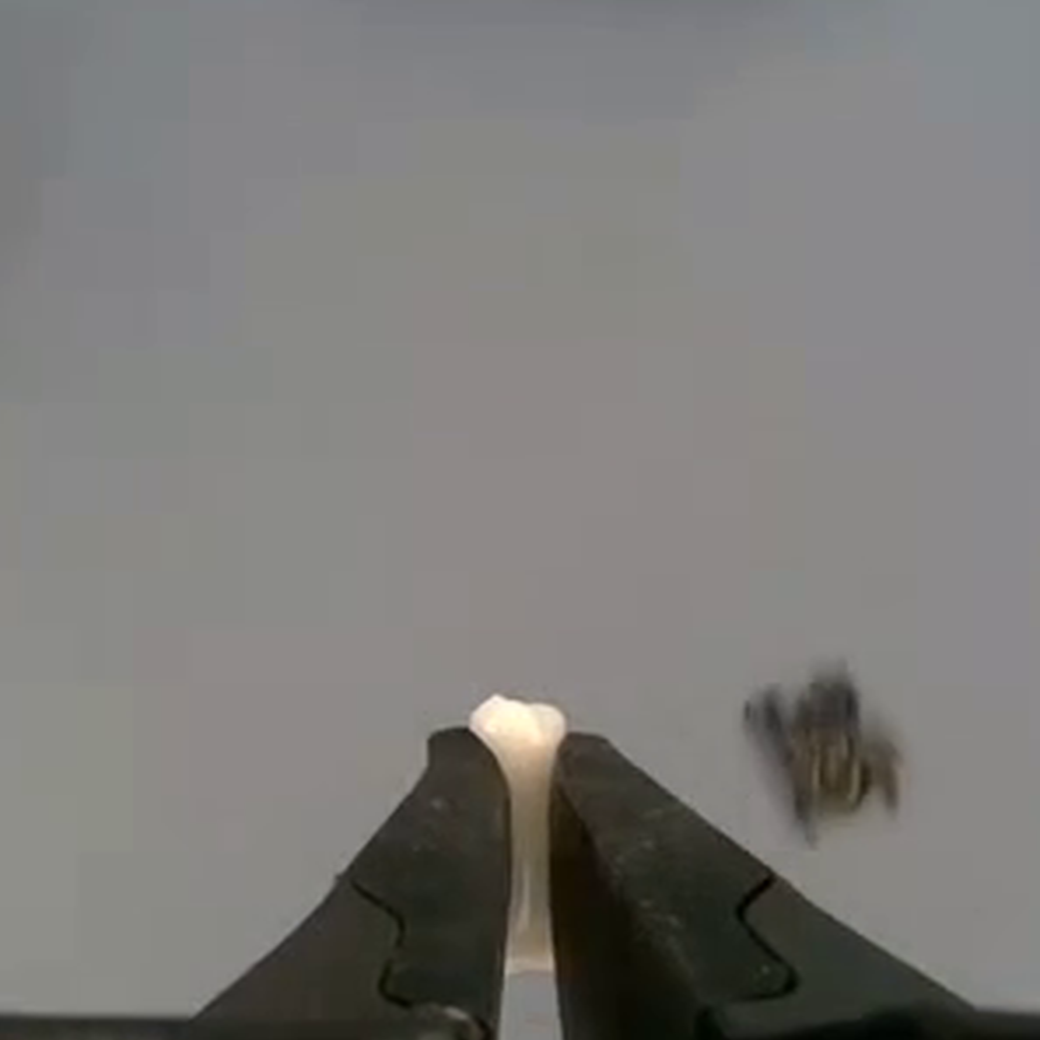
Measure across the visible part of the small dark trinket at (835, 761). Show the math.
Physical size ≈ 2.5 cm
Opposite edges: (800, 691), (858, 807)
Size in the image = √((858 - 800)² + (807 - 691)²) = 130 px
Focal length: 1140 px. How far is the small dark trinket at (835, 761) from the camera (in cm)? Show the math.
Distance from the camera = focal length × physical size / size in the image = 1140 × 2.5 / 130 = 21.9 cm
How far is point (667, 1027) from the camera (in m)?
0.061
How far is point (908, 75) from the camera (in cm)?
27.7
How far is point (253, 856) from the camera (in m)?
0.222
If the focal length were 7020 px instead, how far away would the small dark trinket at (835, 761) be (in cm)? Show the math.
Distance from the camera = focal length × physical size / size in the image = 7020 × 2.5 / 130 = 135.0 cm
